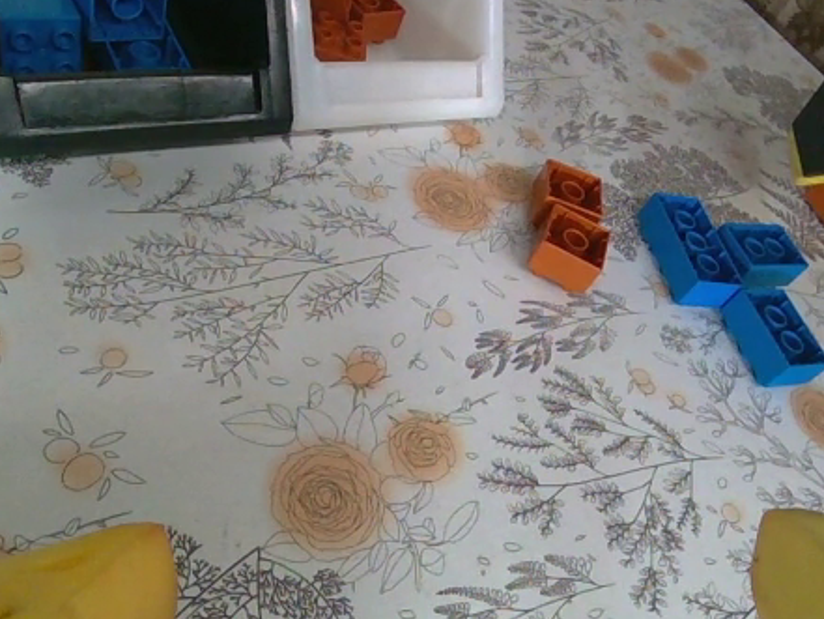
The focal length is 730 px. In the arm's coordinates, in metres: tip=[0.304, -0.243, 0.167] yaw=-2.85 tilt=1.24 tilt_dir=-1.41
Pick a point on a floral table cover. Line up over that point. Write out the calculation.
Floral table cover: at (462, 492)
Going straight down, the gripper lands: below the picture
Error right in the picture ≈ 0.057 m
Error up in the picture ≈ 0.092 m
Picture right, in the arm's axes = (cos(yaw), sin(yaw)) = (cos(-2.85), sin(-2.85)) = (-0.958, -0.287)
Picture up, in the arm's axes = (-sin(yaw), cos(yaw)) = (0.287, -0.958)
Move = error right × picture right + error up × picture up = 0.057 × (-0.958, -0.287) + 0.092 × (0.287, -0.958) = (-0.028, -0.104) m
Target = tip + move = (0.304, -0.243) + (-0.028, -0.104) = (0.276, -0.347) m
Distance to move = √((-0.028)² + (-0.104)²) = 0.108 m
Lined up to begin with (within 0.02 m)? 0.108 ≥ 0.02, so no
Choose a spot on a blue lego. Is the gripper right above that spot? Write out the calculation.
Blue lego: at (768, 331)
Going straight down, the gripper lands: below the picture
Error right in the picture ≈ 0.209 m
Error up in the picture ≈ 0.192 m
Picture right, in the arm's axes = (cos(yaw), sin(yaw)) = (cos(-2.85), sin(-2.85)) = (-0.958, -0.287)
Picture up, in the arm's axes = (-sin(yaw), cos(yaw)) = (0.287, -0.958)
Move = error right × picture right + error up × picture up = 0.209 × (-0.958, -0.287) + 0.192 × (0.287, -0.958) = (-0.145, -0.244) m
Target = tip + move = (0.304, -0.243) + (-0.145, -0.244) = (0.159, -0.487) m
Distance to move = √((-0.145)² + (-0.244)²) = 0.284 m
Lined up (within 0.02 m)? 0.284 ≥ 0.02, so no
